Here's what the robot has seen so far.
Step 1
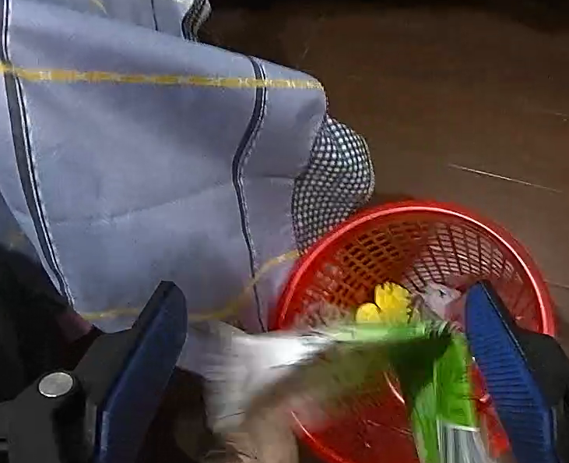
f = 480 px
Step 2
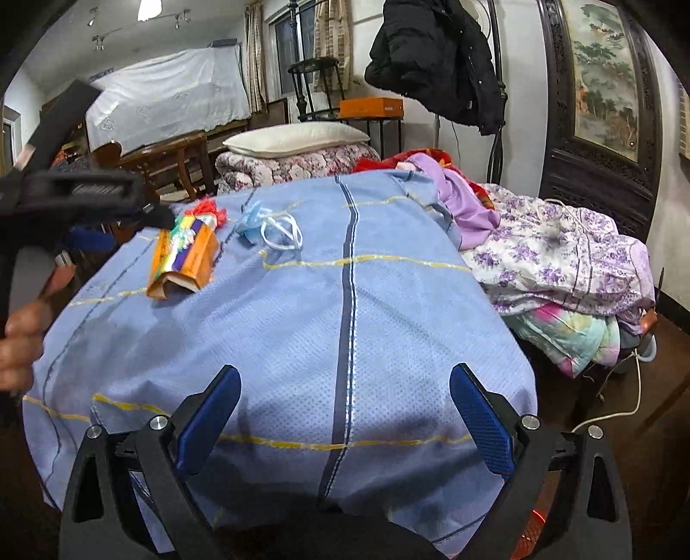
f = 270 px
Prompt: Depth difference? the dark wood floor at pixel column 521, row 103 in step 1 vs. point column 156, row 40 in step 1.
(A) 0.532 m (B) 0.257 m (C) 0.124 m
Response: B

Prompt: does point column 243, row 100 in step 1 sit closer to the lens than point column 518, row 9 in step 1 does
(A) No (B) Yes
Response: B

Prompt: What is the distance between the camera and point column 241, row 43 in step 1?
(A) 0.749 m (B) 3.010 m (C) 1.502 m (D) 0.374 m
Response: A

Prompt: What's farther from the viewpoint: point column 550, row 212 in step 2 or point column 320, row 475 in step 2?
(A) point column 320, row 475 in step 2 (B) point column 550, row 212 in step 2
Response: B

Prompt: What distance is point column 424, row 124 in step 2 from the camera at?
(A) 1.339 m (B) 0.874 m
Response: A

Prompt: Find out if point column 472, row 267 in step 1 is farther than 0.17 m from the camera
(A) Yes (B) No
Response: A

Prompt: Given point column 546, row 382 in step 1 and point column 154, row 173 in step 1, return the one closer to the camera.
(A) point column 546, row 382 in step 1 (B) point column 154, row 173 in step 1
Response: A

